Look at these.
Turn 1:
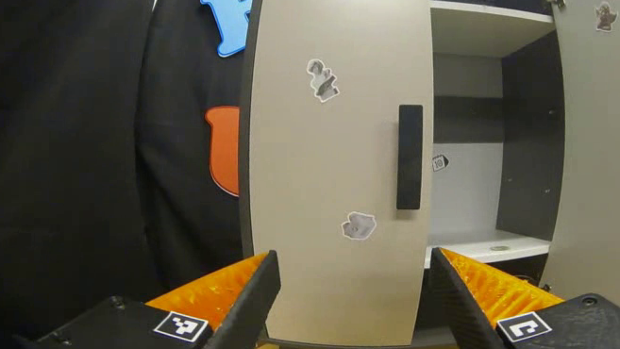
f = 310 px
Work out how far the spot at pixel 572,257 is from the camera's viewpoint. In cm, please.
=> 30.6 cm
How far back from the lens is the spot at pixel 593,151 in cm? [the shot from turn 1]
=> 26.8 cm
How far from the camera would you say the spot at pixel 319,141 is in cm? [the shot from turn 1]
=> 38.5 cm
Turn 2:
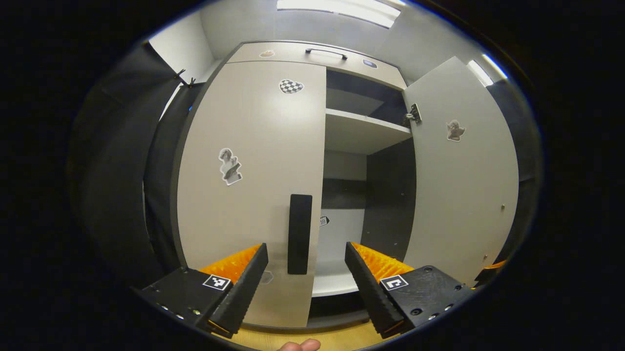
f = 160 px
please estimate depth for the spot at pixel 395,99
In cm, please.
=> 35.6 cm
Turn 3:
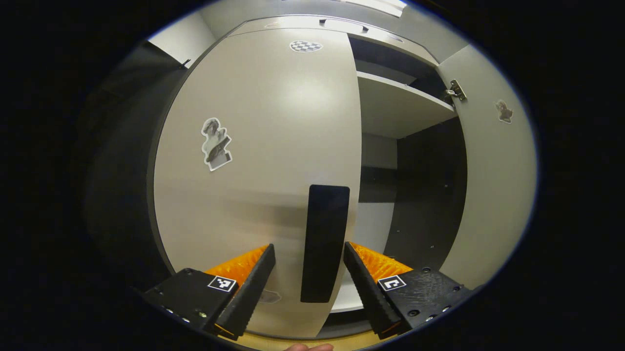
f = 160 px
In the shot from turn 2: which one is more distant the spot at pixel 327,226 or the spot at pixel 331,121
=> the spot at pixel 327,226
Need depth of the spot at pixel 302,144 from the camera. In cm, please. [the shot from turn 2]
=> 24.2 cm
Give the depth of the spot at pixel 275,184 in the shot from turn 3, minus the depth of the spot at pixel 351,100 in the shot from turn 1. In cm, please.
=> -23.1 cm
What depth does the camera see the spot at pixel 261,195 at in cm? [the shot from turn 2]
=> 22.2 cm
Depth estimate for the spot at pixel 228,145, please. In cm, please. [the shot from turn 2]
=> 21.8 cm
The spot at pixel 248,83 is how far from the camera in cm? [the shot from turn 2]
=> 23.7 cm
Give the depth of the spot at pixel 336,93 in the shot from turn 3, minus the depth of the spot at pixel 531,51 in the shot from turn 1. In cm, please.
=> -26.1 cm
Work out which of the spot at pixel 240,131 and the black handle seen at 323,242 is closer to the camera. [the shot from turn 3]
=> the black handle seen at 323,242
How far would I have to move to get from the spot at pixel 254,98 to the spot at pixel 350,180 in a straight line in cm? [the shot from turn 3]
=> 13.9 cm
